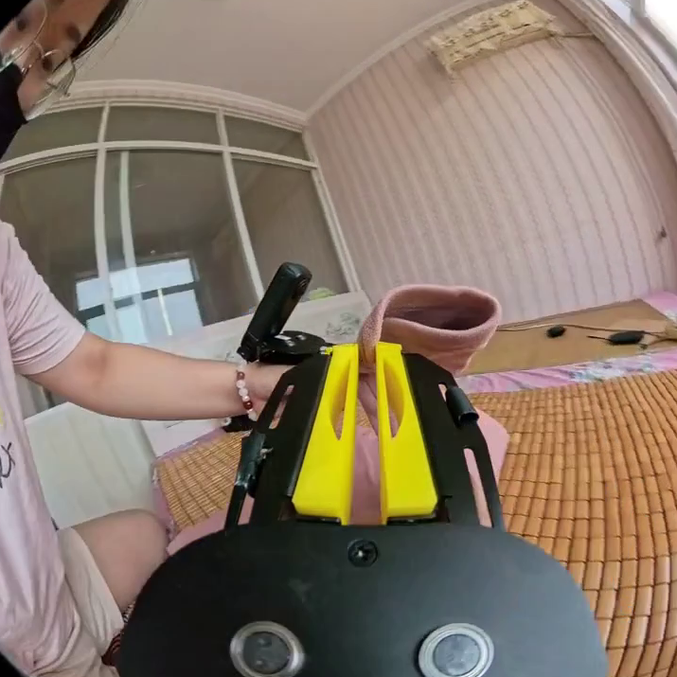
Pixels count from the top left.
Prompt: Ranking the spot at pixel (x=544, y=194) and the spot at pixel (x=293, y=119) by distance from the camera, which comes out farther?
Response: The spot at pixel (x=293, y=119).

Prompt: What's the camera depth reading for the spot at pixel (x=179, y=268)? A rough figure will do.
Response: Approximately 5 feet.

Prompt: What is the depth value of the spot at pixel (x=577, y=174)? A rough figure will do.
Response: Approximately 3 feet.

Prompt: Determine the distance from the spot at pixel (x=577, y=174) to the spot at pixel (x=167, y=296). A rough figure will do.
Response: Approximately 9 feet.

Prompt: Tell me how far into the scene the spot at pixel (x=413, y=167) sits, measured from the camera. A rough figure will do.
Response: Approximately 6 feet.

